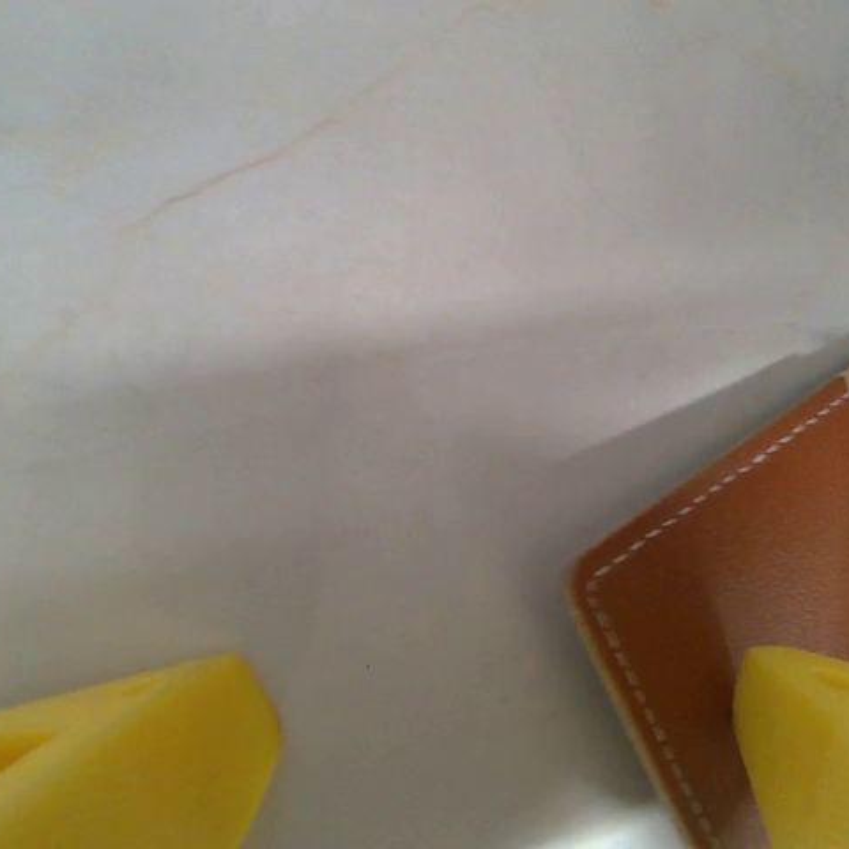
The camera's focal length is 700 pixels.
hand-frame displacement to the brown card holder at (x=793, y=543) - Right 49 mm, up 10 mm, forward 18 mm.
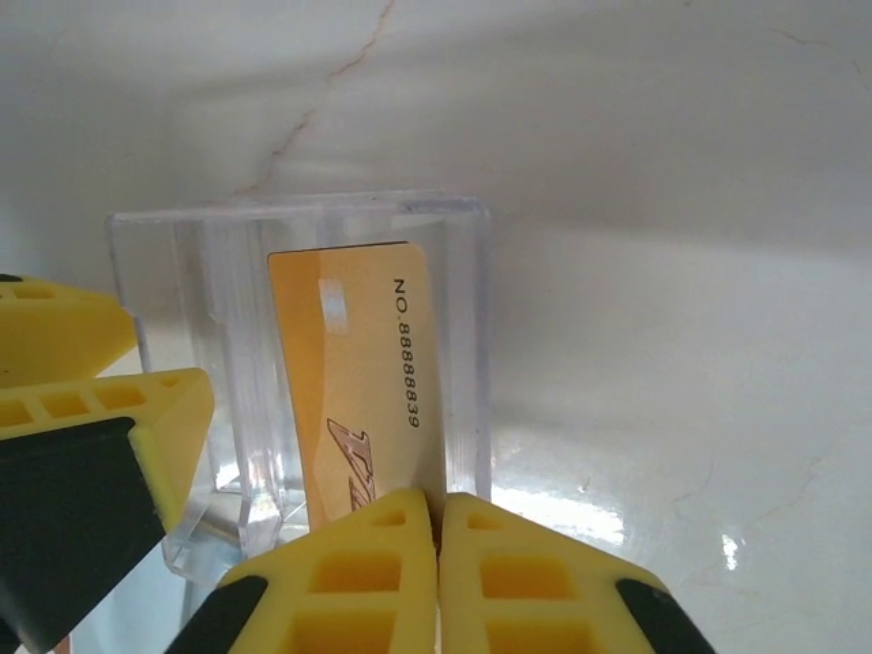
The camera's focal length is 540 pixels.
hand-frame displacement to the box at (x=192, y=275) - Left 85 mm, up 6 mm, forward 102 mm.
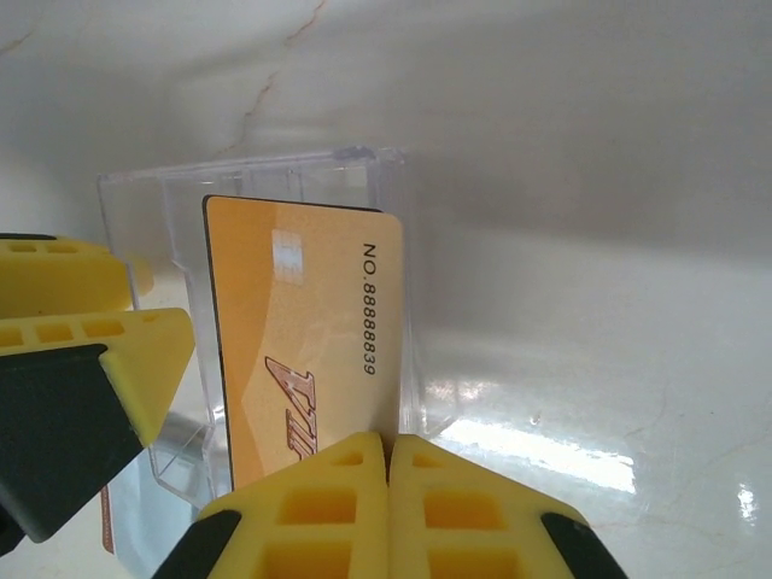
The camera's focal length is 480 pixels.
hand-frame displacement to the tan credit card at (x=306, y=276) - Left 18 mm, up 30 mm, forward 21 mm.
